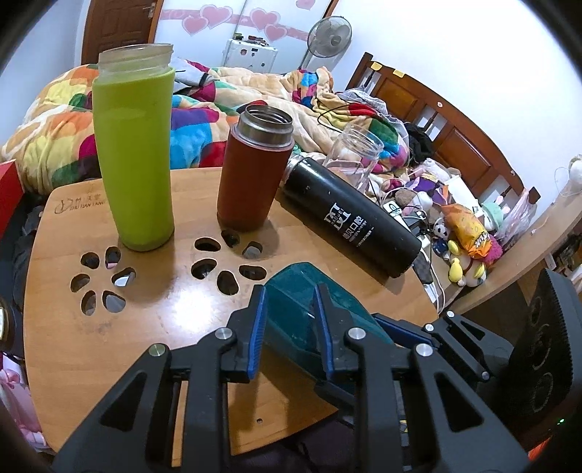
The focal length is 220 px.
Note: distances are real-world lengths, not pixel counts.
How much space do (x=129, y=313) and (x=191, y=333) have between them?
6.0 cm

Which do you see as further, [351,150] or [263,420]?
[351,150]

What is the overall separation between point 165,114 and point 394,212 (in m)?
0.798

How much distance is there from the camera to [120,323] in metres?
0.139

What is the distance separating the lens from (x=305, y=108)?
75.9 cm

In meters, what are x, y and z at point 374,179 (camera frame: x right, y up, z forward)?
(0.303, 0.203, 0.762)

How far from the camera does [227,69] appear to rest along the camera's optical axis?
871 millimetres

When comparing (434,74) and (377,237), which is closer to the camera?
(377,237)

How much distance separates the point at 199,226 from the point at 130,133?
0.142 meters

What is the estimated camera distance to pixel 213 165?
0.462 m

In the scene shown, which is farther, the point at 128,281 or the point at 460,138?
the point at 460,138

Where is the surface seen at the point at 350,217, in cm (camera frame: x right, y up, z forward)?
(7.0, 2.1, 25.8)

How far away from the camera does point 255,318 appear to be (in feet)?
0.302

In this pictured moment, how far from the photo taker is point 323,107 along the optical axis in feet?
2.568

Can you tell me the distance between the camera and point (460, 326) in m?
0.128

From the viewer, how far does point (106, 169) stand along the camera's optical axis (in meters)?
0.116

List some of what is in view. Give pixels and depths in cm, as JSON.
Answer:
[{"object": "red-brown flask", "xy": [251, 171], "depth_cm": 18.7}, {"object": "green bottle", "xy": [135, 160], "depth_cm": 12.0}]

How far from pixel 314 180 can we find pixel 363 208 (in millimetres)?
69
